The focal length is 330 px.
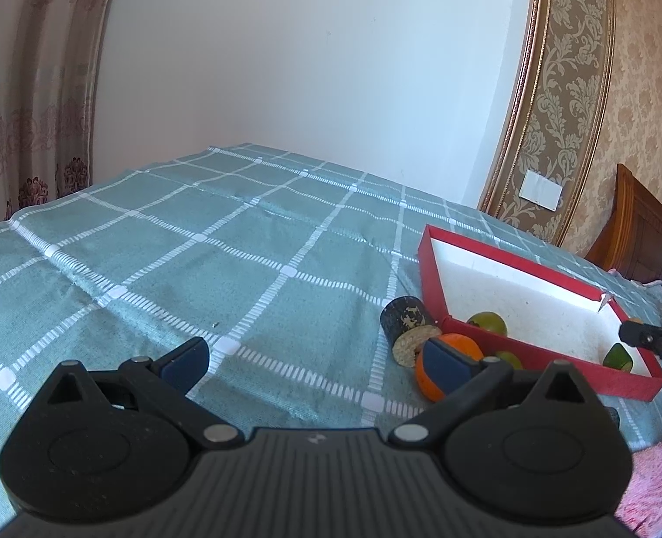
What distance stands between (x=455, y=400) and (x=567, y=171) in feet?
3.470

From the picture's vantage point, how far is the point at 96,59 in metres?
0.591

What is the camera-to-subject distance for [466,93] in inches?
29.81

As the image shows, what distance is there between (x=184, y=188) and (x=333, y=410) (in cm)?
31.4

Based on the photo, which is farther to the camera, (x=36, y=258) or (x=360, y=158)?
(x=360, y=158)

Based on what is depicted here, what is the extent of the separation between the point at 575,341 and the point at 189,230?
404mm

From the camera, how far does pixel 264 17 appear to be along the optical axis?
638 millimetres

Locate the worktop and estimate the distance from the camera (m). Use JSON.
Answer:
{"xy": [173, 255], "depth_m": 0.232}

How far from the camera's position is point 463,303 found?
0.914 ft

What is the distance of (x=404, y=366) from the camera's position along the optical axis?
0.193 metres

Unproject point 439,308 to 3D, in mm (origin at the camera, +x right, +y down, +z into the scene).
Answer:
(74, 27, 210)

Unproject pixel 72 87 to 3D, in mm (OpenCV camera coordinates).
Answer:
(-725, -511, 588)

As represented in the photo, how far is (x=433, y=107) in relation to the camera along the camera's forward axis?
0.777m

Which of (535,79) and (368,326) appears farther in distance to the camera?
(535,79)

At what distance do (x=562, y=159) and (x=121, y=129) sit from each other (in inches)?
51.92

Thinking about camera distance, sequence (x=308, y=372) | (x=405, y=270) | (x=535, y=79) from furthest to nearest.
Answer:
1. (x=535, y=79)
2. (x=405, y=270)
3. (x=308, y=372)

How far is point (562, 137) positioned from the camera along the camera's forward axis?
73.2cm

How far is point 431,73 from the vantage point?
0.730 m
